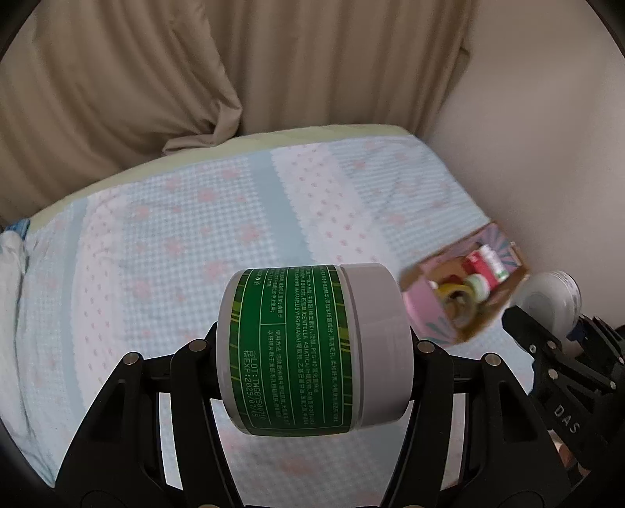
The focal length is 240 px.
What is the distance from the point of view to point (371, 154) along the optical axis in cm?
69.2

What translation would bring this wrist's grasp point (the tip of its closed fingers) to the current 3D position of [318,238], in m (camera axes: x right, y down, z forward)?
(0.015, -0.041, 0.382)

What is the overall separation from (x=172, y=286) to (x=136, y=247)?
0.485 ft

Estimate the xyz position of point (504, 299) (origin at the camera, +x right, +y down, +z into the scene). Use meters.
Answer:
(0.404, 0.121, 0.369)

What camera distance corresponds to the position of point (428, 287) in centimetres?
38.1

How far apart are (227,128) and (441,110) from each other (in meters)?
0.86

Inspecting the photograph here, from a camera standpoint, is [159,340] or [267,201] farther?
[267,201]

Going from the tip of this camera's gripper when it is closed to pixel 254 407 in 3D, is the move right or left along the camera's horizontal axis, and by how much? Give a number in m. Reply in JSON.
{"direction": "left", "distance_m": 0.017}

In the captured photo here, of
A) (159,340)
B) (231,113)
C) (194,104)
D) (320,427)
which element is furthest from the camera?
(231,113)

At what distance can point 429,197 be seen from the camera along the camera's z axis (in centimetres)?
62.3

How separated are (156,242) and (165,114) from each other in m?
0.39

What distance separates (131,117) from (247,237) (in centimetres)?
52.5

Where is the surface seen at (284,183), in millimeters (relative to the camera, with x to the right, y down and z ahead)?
(-68, -146, 586)

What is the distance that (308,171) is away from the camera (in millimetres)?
617

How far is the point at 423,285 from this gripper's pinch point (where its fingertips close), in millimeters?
332

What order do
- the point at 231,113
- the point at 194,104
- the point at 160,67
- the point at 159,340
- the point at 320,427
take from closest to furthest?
the point at 320,427
the point at 159,340
the point at 160,67
the point at 194,104
the point at 231,113

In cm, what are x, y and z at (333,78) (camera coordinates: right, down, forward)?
(7.4, -55.4, 67.8)

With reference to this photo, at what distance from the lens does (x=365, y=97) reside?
2.619 feet

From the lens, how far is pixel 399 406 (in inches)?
2.39

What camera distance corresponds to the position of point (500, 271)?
45.9 cm

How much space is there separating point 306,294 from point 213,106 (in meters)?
0.71

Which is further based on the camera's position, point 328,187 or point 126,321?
point 328,187

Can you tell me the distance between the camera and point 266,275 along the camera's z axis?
87mm

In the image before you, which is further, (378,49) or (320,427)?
(378,49)

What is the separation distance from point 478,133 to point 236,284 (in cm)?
100.6

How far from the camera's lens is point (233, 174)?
58.1 centimetres

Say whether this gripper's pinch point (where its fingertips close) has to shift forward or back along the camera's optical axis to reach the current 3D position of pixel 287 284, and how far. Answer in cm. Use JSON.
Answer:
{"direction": "back", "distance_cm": 4.9}
